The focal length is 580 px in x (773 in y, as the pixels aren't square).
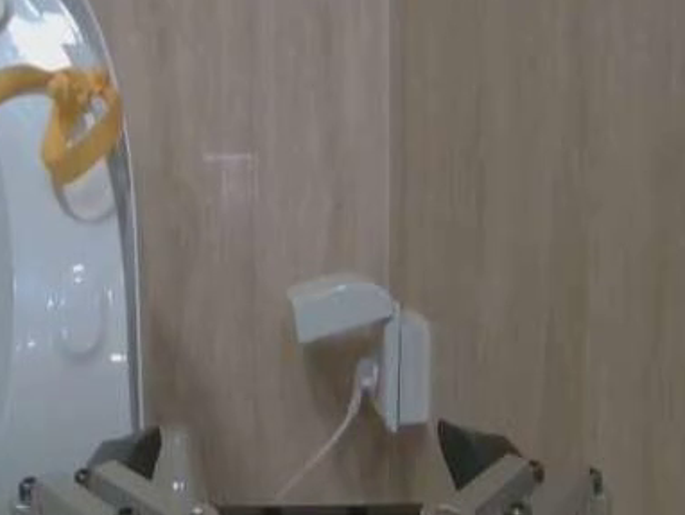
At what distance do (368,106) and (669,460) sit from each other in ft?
1.566

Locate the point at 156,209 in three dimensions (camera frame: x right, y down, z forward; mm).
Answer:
(-224, -44, 674)

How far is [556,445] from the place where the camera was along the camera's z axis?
0.429 meters

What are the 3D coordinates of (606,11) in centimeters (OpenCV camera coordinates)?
(16.6, -11.7, 38.8)

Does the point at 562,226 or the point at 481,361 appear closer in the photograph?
the point at 562,226

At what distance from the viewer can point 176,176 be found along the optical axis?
0.677 metres

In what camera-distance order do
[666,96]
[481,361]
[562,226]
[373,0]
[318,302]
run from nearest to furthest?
[666,96] < [562,226] < [481,361] < [318,302] < [373,0]

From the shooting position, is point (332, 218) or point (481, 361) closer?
point (481, 361)

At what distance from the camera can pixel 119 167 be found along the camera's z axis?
0.412 metres

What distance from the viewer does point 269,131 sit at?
70.1 centimetres

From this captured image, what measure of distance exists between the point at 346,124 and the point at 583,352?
0.392 meters

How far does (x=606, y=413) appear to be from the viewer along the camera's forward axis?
0.379 metres

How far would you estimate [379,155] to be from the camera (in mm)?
725

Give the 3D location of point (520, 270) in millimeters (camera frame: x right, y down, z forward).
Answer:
(141, 8, 482)

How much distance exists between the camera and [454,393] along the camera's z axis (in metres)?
0.593

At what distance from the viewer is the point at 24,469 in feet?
1.155

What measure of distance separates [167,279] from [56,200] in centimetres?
28.7

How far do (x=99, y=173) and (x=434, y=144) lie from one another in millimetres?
376

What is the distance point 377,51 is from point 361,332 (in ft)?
0.863

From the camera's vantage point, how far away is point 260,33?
70.5cm

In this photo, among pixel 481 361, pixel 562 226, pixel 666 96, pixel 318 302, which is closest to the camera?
pixel 666 96

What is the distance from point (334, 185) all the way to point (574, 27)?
1.121ft
